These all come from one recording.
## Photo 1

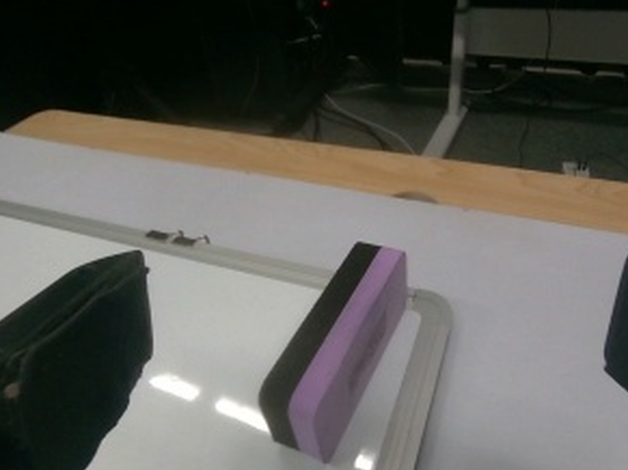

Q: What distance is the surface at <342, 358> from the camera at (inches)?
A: 8.1in
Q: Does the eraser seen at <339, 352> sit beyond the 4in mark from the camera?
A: Yes
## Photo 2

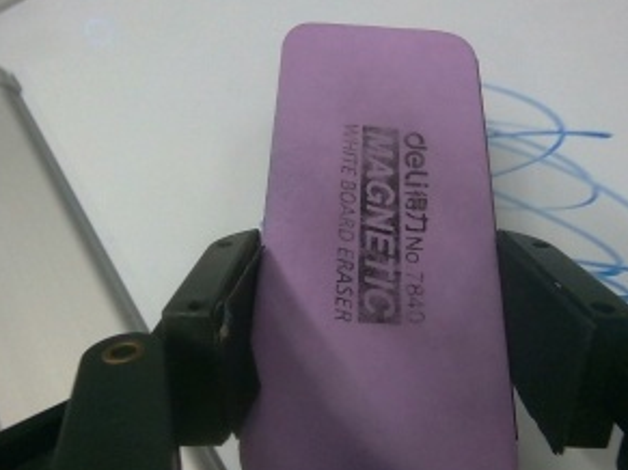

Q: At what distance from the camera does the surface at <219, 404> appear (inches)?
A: 2.8in
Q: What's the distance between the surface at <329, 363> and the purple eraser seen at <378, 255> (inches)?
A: 0.9in
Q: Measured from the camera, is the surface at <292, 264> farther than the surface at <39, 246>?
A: No
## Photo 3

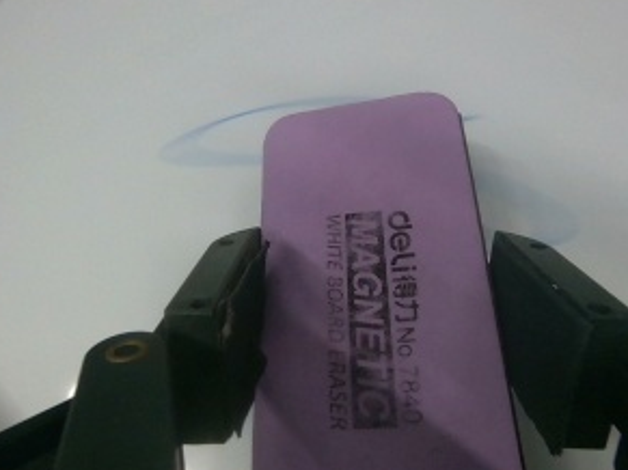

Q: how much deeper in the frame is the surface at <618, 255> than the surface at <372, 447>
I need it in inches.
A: 1.7in
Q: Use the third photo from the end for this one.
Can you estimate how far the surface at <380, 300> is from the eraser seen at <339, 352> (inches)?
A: 1.6in
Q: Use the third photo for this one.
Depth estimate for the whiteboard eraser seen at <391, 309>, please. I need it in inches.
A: 3.3in
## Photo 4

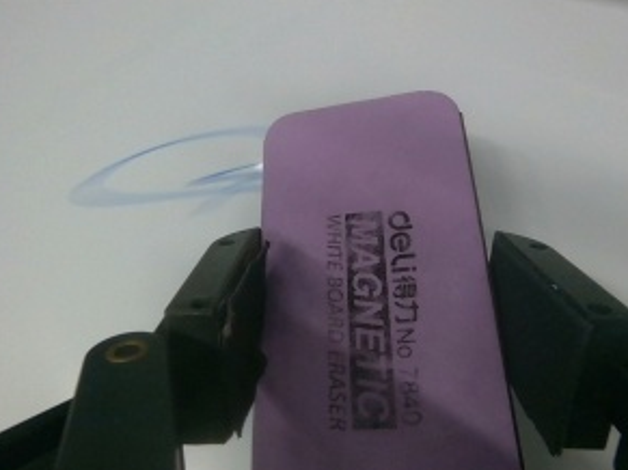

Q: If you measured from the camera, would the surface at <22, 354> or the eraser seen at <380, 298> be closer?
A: The eraser seen at <380, 298>
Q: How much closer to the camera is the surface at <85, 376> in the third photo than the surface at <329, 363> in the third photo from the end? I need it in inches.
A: 0.9in
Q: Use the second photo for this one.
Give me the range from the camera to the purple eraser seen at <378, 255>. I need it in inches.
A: 3.5in
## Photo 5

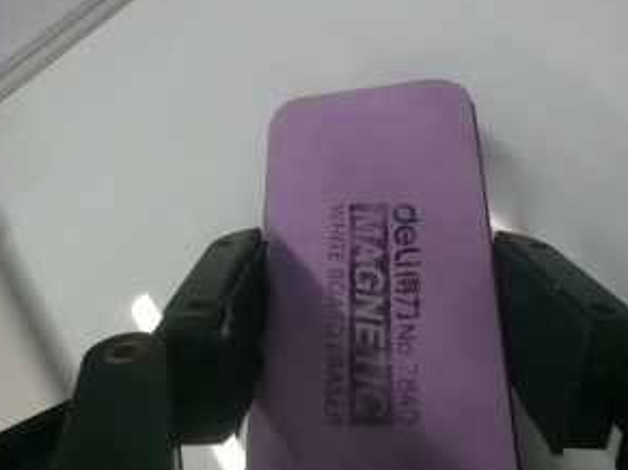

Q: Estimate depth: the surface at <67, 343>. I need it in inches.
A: 5.7in
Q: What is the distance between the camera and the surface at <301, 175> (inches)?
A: 3.9in
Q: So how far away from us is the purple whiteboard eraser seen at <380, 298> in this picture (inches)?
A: 3.3in
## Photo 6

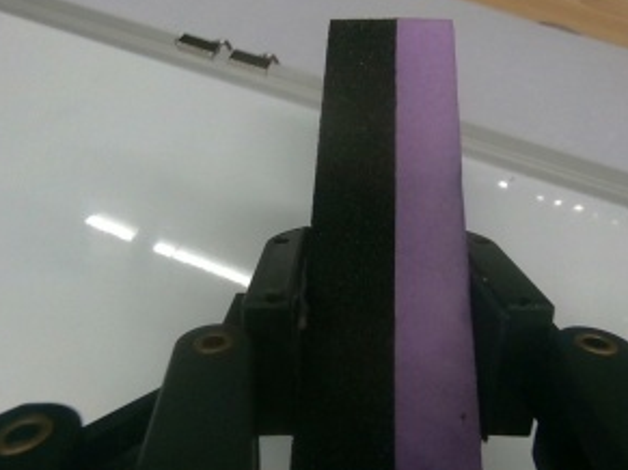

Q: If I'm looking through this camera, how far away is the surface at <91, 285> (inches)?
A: 6.1in
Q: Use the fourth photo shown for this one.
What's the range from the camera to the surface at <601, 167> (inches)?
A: 5.0in
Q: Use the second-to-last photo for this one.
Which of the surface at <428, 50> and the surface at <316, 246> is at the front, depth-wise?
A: The surface at <316, 246>
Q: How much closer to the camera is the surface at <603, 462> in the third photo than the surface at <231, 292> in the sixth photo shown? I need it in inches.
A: 2.3in
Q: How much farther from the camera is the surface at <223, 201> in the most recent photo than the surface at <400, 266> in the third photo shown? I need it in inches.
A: 3.4in
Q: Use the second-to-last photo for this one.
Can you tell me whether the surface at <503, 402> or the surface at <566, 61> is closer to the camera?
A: The surface at <503, 402>
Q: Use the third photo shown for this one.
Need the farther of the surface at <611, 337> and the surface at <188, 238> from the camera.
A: The surface at <188, 238>
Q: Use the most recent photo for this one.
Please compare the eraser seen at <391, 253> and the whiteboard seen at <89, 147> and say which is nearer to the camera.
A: The eraser
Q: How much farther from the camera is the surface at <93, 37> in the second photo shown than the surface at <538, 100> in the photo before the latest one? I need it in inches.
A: 3.0in
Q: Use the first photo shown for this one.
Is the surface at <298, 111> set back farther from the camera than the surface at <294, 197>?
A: Yes
